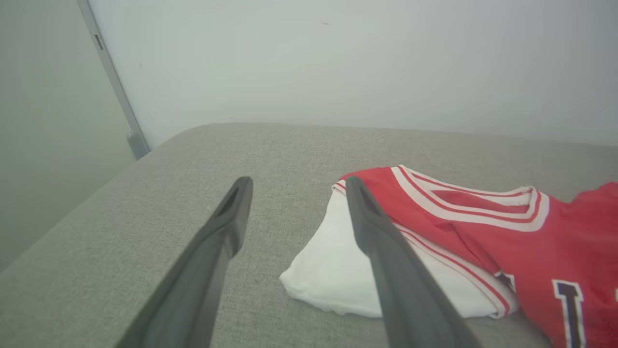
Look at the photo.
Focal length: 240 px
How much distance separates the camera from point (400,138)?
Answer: Seen from the camera, point (400,138) lies at a depth of 39.2 centimetres.
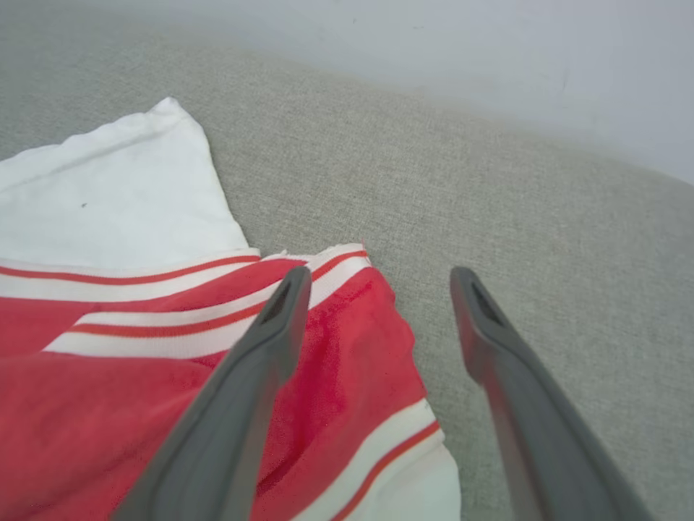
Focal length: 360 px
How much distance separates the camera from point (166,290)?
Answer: Seen from the camera, point (166,290) lies at a depth of 16.1 centimetres.
